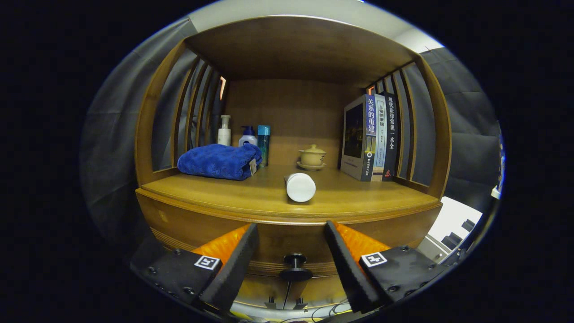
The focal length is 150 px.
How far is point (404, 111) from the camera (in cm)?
29.2
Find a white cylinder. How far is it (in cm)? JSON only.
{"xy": [300, 186], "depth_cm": 19.9}
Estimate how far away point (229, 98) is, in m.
0.506
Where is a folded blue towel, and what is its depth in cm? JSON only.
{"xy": [219, 161], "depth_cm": 28.1}
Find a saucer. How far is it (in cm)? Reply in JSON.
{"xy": [311, 168], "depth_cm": 46.9}
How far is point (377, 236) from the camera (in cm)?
15.9
